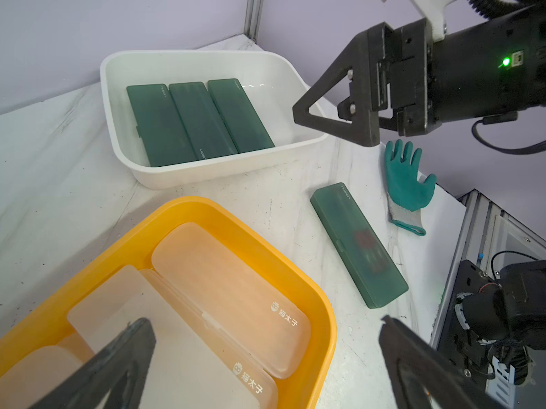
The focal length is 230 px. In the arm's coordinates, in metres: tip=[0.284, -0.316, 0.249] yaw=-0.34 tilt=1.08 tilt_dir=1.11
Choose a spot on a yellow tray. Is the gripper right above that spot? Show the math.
Yellow tray: pixel (45, 327)
Where the gripper would land: (231, 355)
Gap right in the image ≈ -0.171 m
Gap up in the image ≈ 0.017 m
Image right, in the arm's axes = (cos(yaw), sin(yaw)) = (cos(-0.34), sin(-0.34)) = (0.943, -0.333)
Image up, in the arm's axes = (-sin(yaw), cos(yaw)) = (0.333, 0.943)
Move = gap right × image right + gap up × image up = -0.171 × (0.943, -0.333) + 0.017 × (0.333, 0.943) = (-0.156, 0.073) m
New position = tip + move = (0.284, -0.316) + (-0.156, 0.073) = (0.128, -0.243) m
Distance to move = √((-0.156)² + 0.073²) = 0.172 m
Lined up (within 0.02 m)? 0.172 ≥ 0.02, so no
